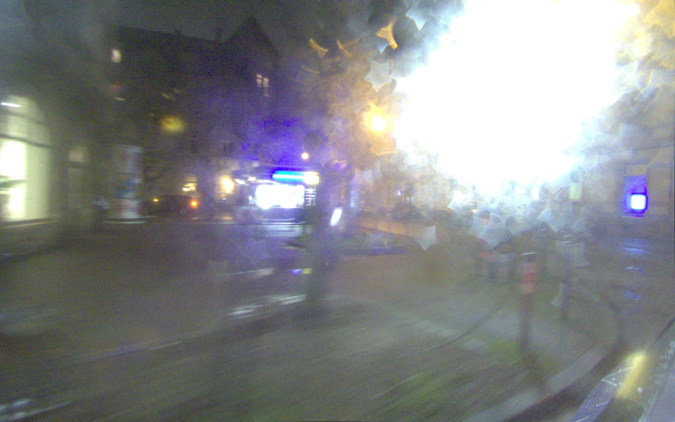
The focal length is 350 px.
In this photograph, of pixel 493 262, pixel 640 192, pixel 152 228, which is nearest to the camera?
pixel 493 262

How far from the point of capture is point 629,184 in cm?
1905

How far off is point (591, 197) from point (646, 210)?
2682 millimetres

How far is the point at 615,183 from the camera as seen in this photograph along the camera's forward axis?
19480mm

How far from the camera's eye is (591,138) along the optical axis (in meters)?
20.8

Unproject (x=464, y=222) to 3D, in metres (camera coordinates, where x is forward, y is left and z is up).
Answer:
(27.37, -10.32, -1.18)

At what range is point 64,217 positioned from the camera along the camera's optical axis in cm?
949

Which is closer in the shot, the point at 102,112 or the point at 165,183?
the point at 102,112

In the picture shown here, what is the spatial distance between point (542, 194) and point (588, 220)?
4247 millimetres

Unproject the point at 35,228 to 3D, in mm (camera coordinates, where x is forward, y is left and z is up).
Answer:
(7886, 6720, -472)

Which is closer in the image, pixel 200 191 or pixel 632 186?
pixel 632 186

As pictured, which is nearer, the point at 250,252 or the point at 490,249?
the point at 490,249

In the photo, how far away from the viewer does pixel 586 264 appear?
8999 mm

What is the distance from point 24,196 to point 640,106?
2654 centimetres

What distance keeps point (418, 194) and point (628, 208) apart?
68.9ft

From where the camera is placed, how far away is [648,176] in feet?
60.9

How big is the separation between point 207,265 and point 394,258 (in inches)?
174

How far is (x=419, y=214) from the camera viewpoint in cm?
3313

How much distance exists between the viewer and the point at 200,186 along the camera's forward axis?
34.7 metres

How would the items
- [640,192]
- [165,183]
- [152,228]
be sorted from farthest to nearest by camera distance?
[165,183] > [640,192] > [152,228]

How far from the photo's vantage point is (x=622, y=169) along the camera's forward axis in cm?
1915

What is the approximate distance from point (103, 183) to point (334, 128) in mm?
10796

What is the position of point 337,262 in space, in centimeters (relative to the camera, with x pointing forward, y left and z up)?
(802, -11, -123)
